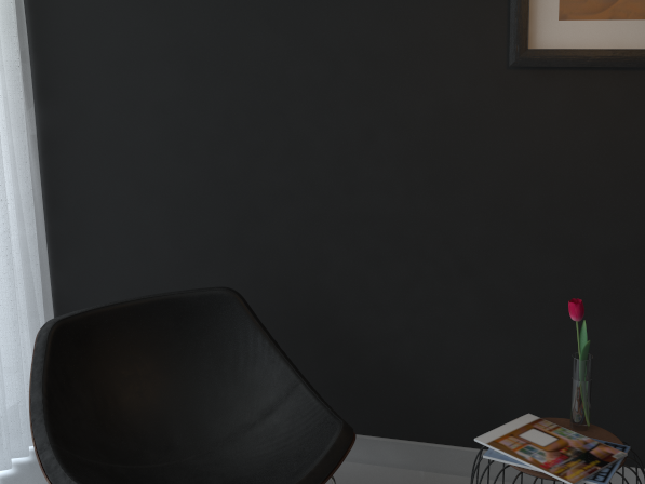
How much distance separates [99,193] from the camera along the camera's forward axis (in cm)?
330

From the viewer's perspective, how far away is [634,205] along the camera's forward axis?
2.75m

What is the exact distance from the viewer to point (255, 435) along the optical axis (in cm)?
273

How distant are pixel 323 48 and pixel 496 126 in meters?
0.58

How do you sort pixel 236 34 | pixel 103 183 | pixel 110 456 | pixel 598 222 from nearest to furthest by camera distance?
pixel 110 456, pixel 598 222, pixel 236 34, pixel 103 183

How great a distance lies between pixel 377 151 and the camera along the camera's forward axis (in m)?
2.95

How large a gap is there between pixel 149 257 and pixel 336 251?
0.68 m

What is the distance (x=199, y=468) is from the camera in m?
2.66

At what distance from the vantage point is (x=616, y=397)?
2917 mm

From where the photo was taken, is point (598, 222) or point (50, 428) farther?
point (598, 222)

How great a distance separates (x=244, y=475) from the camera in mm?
2606

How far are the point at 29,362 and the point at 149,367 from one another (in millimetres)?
720

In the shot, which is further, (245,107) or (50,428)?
(245,107)

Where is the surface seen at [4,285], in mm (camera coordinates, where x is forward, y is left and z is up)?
(3180, 1045, -143)

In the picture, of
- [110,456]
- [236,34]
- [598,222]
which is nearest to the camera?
[110,456]

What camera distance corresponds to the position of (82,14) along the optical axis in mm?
3137

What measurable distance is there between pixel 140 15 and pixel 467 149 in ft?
3.73

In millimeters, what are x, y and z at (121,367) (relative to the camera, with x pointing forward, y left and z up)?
(2786, 580, -363)

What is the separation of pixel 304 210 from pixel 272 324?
0.42 metres

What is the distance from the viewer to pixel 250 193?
3.12 metres

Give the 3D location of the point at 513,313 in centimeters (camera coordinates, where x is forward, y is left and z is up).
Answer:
(295, -59, -22)

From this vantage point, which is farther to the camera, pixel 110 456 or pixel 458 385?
pixel 458 385

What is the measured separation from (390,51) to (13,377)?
167cm
